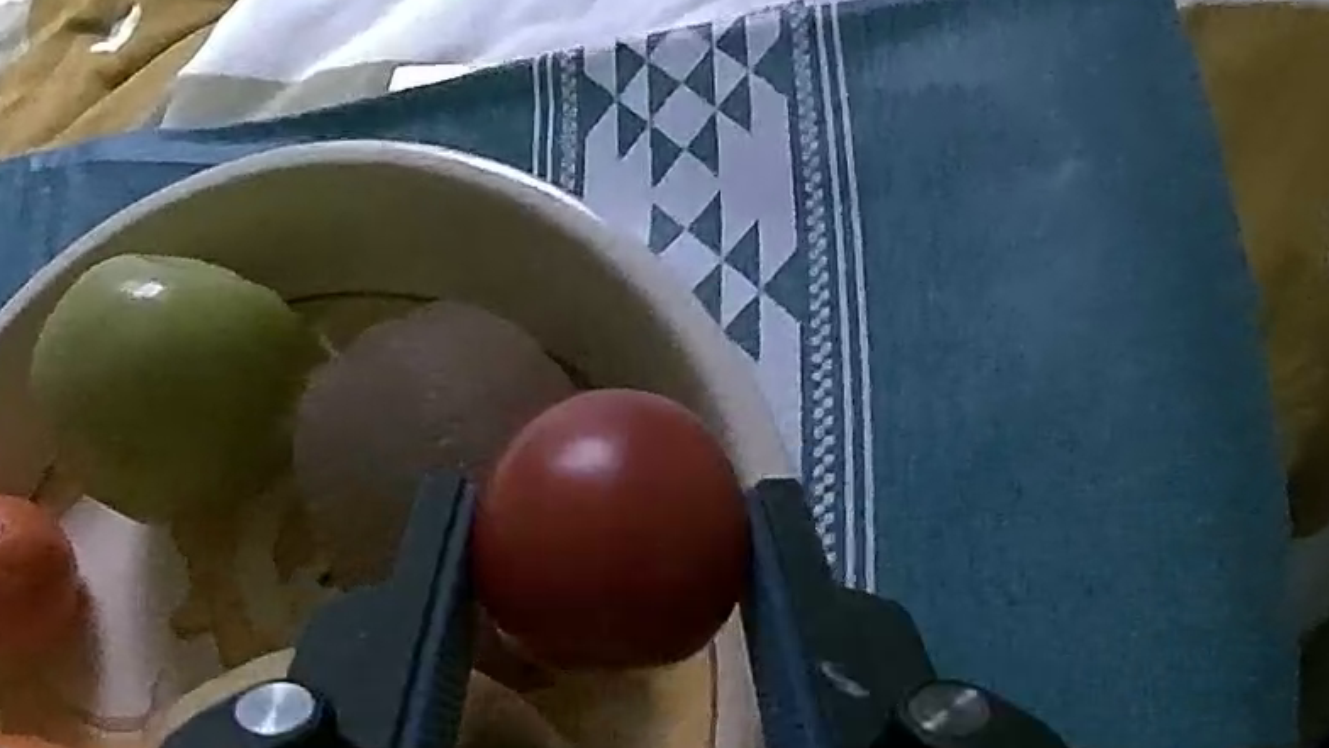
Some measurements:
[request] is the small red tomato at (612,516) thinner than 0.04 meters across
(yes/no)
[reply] Yes.
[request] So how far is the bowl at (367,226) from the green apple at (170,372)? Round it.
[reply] That's roughly 0.05 meters.
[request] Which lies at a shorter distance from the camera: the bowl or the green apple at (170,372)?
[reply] That would be the green apple.
